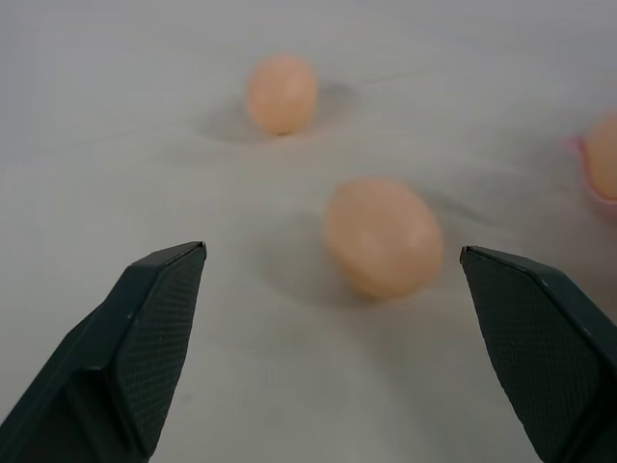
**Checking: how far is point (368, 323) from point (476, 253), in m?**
0.043 metres.

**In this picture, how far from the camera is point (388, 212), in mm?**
130 millimetres.

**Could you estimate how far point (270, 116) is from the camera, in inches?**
8.1 inches.

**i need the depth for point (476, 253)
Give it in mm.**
97 millimetres.

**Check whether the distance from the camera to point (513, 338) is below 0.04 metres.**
No.

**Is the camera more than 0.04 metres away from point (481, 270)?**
Yes.

